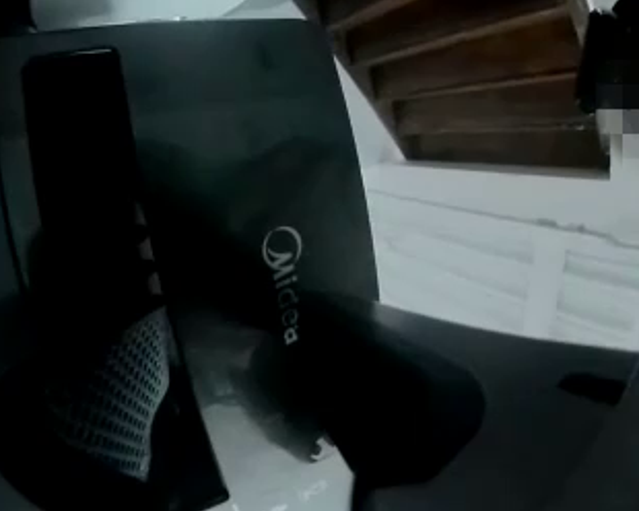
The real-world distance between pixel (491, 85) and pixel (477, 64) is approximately 0.13 metres.
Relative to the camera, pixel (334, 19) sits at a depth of 1.49 metres.
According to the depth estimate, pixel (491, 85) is 1.39 metres from the camera.
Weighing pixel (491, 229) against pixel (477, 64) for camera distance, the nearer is pixel (477, 64).
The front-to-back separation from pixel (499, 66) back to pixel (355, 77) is 0.58 metres.
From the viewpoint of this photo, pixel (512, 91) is 1.45 metres away.
